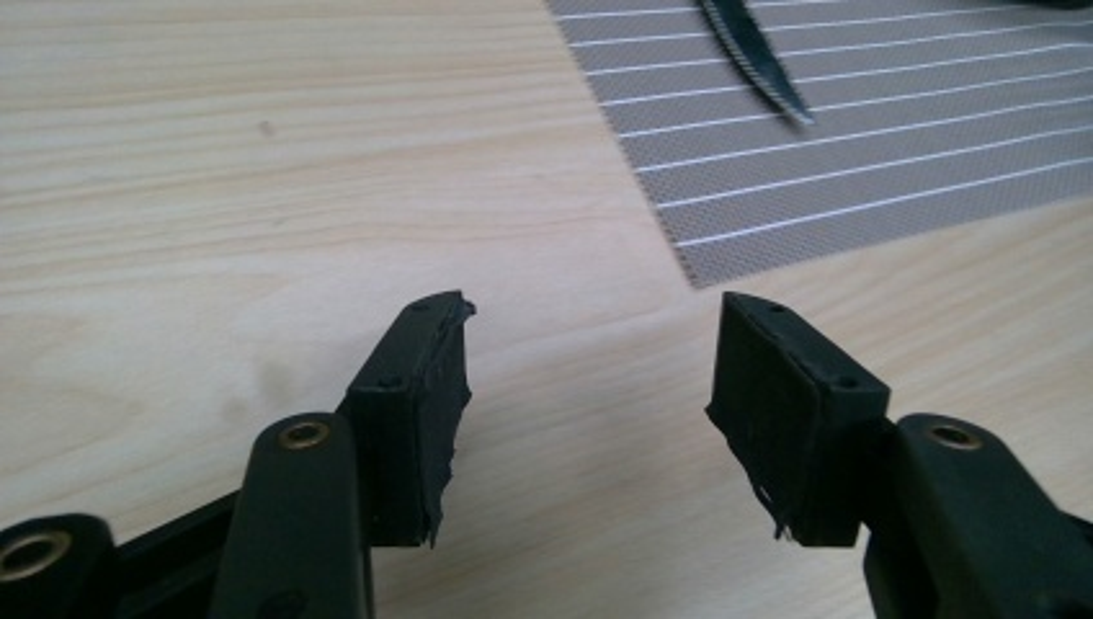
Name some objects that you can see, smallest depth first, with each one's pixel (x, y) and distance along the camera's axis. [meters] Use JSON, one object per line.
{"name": "dark green knife", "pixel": [723, 24], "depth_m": 0.186}
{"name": "gray striped placemat", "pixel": [931, 114], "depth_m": 0.191}

